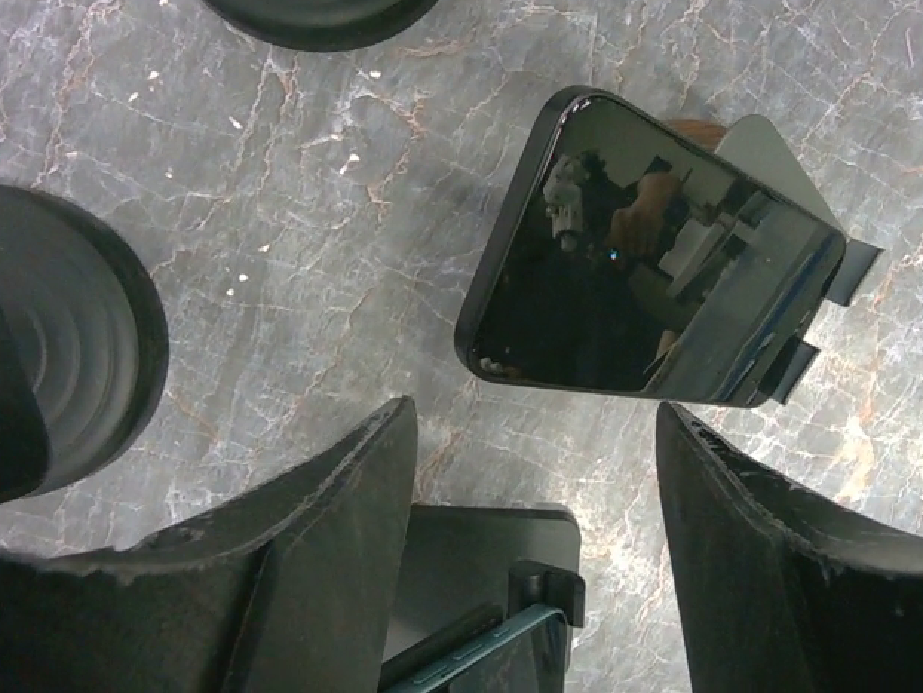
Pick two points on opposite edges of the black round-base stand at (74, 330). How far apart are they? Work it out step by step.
Physical span: about 9.7 cm
Edge pixels: (25, 190), (118, 455)
Span in pixels = sqrt((118 - 25)^2 + (455 - 190)^2) = 281 px
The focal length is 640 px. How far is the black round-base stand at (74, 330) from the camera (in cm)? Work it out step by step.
Distance from the camera = focal length * physical span / span in pixels = 640 * 9.7 / 281 = 22.1 cm
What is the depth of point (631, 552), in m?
0.27
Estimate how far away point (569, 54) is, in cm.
24.1
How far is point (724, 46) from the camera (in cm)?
24.6
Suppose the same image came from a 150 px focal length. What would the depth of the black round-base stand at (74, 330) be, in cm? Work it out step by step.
Distance from the camera = focal length * physical span / span in pixels = 150 * 9.7 / 281 = 5.2 cm
